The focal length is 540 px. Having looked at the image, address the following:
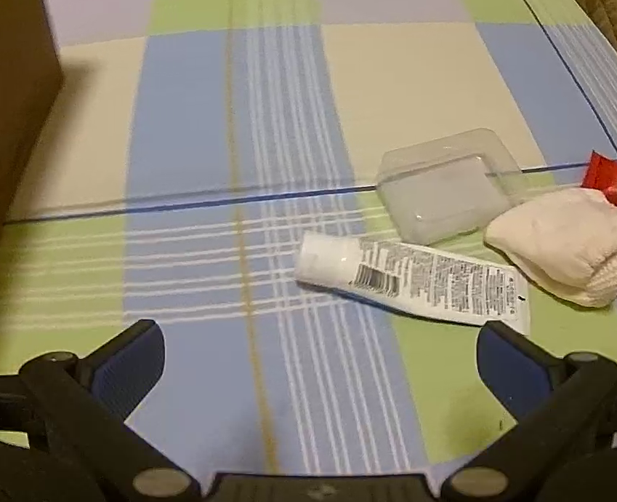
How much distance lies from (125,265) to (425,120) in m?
0.229

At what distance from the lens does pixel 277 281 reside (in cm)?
30.4

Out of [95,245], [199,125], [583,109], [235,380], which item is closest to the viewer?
[235,380]

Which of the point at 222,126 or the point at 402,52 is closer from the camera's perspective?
the point at 222,126

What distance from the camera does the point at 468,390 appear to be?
0.900 ft

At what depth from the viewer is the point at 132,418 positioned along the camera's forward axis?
0.838 feet

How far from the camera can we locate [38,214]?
1.031 ft

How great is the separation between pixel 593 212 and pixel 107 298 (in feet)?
0.915

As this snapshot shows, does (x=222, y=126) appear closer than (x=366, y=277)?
No

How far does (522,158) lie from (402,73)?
0.375ft

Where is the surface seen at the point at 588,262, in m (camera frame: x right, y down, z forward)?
(0.151, 0.009, 0.267)

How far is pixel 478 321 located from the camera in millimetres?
290

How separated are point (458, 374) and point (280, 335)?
97 millimetres

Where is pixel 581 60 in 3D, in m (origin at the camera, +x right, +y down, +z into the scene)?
(0.253, -0.171, 0.434)

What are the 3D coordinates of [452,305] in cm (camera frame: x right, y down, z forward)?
(7.9, 3.1, 29.2)

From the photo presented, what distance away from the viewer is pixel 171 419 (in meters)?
0.258

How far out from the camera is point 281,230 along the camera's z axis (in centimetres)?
32.1

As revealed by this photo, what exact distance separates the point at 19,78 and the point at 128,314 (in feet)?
0.550

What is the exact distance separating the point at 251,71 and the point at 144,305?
0.652 feet

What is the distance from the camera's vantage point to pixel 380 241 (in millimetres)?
323

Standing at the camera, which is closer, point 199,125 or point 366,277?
point 366,277

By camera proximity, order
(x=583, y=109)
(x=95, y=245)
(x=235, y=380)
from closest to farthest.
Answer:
(x=235, y=380) < (x=95, y=245) < (x=583, y=109)

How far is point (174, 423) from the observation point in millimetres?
257
